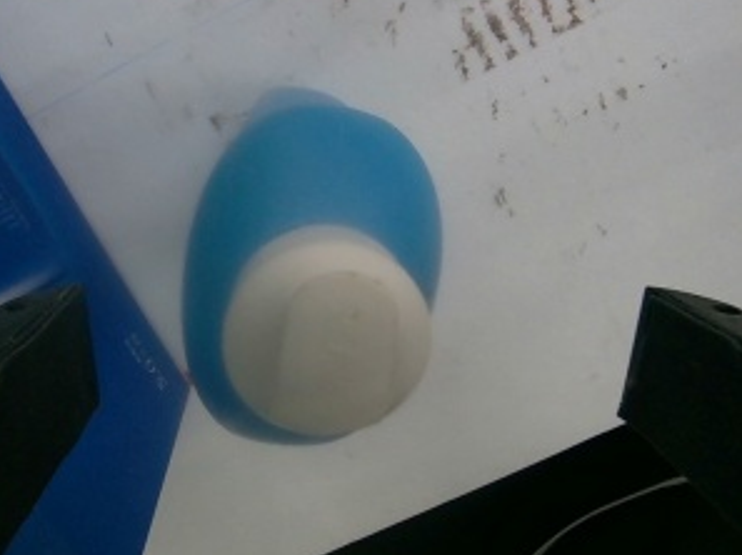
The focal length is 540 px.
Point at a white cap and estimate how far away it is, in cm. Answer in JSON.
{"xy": [326, 331], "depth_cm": 7.4}
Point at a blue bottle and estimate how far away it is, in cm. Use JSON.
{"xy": [316, 241], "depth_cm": 8.3}
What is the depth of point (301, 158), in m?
0.10
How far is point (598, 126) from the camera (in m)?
0.26
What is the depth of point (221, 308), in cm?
9.2
